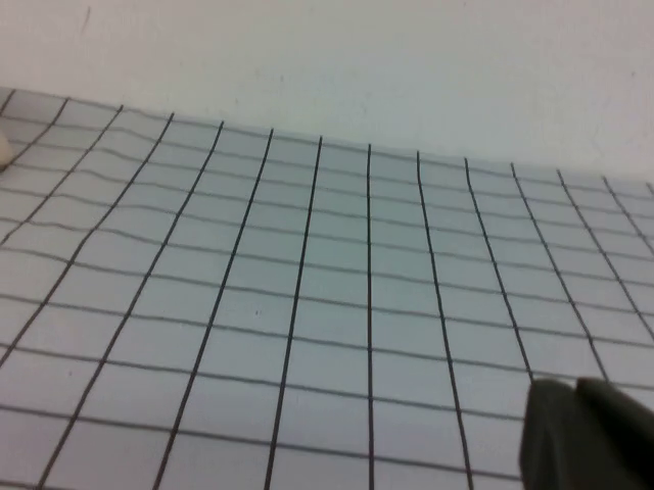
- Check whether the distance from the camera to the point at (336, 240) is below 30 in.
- Yes.
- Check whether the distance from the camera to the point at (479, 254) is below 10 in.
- No.
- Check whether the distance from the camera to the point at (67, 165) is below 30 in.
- Yes.
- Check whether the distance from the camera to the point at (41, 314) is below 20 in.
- Yes.
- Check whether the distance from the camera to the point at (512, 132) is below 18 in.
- No.
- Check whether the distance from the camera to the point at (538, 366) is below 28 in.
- Yes.
